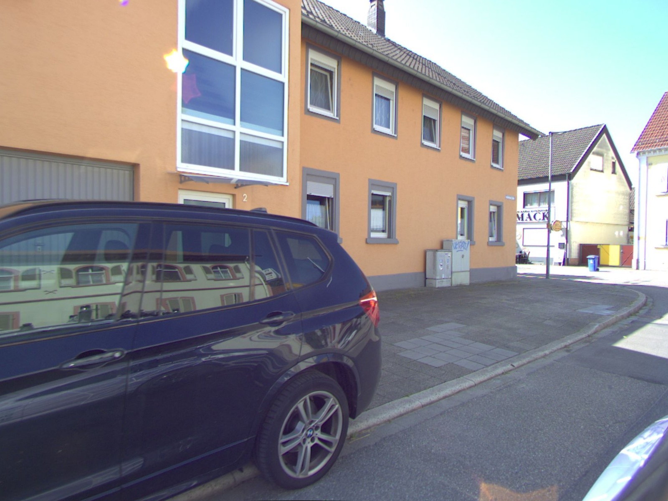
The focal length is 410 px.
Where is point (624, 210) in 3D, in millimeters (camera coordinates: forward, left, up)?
(35255, -23245, 3101)

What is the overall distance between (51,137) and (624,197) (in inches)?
1592

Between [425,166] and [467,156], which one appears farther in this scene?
[467,156]

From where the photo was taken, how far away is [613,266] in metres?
28.5

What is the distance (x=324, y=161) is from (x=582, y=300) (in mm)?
7193

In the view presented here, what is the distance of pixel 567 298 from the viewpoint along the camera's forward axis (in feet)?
35.7

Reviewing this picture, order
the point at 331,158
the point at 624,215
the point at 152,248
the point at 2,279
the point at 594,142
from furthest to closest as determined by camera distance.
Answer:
the point at 624,215 > the point at 594,142 > the point at 331,158 > the point at 2,279 > the point at 152,248

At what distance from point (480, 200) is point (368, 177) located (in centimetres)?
623

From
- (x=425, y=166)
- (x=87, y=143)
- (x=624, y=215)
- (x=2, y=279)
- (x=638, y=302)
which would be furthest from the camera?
(x=624, y=215)

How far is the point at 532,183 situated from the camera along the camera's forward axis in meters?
33.1

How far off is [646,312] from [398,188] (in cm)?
640

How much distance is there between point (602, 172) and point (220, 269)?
123 ft

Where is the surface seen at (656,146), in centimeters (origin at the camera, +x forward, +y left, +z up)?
(2668, -1944, 607)

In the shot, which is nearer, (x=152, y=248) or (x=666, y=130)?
(x=152, y=248)

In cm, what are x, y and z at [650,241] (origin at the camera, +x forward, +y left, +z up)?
(2724, -1948, 52)

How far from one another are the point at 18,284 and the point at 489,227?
15593 mm

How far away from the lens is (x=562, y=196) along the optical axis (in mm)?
31341

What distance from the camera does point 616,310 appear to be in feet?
31.0

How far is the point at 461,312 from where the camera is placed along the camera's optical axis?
8.58 m

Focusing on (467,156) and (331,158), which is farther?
(467,156)

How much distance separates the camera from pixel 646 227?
27381 millimetres

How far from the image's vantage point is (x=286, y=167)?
24.8 ft

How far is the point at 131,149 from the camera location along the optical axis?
5.54m
